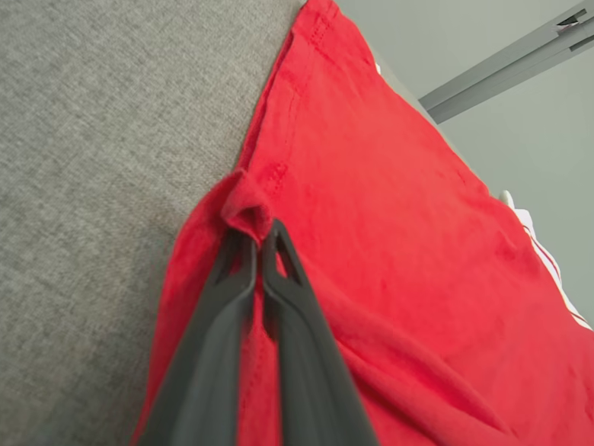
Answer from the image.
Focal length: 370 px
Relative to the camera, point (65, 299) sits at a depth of 0.078 m.
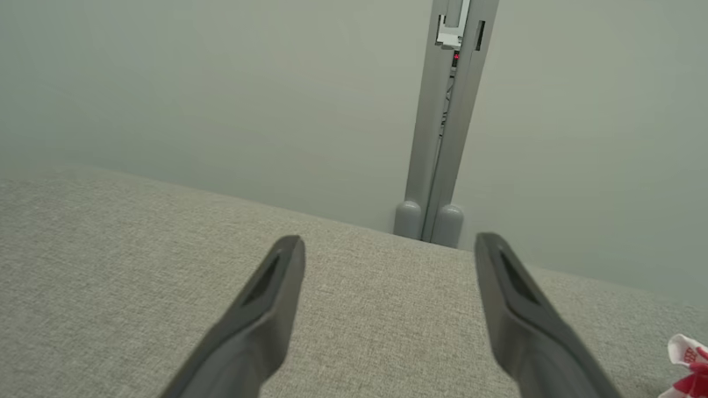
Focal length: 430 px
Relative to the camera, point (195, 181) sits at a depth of 0.679 m.
